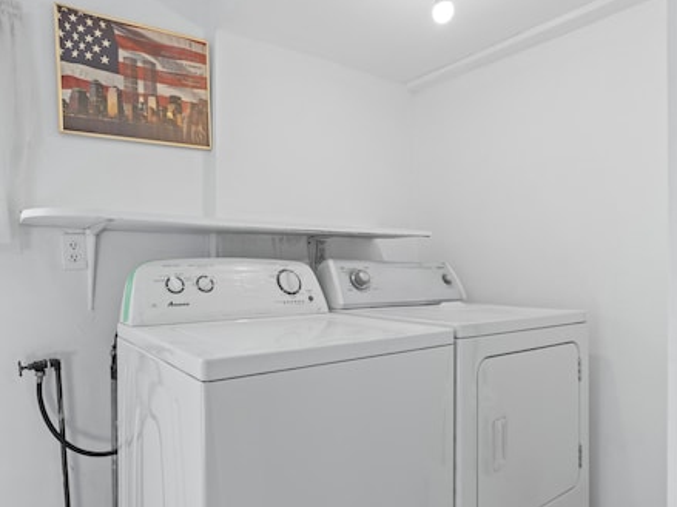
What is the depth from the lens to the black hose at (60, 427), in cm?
147.4
